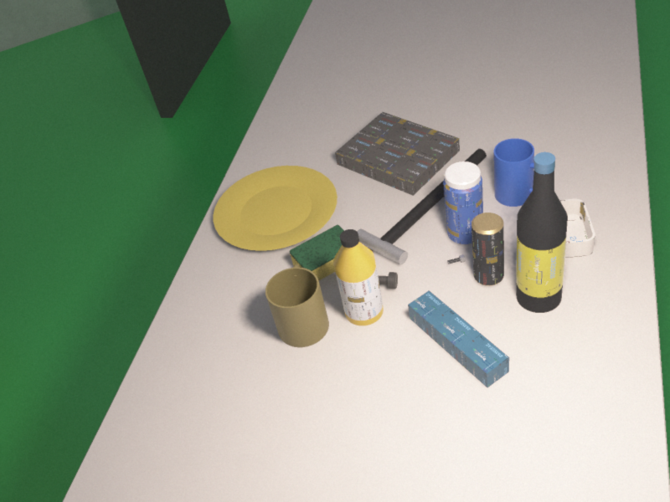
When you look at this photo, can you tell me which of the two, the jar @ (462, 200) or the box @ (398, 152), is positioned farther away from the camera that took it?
the box

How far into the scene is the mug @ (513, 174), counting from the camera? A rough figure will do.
around 1.4 m

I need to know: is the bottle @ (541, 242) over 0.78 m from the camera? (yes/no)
yes

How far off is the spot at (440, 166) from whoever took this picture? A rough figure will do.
around 1.6 m

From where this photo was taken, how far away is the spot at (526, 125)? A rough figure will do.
around 1.6 m

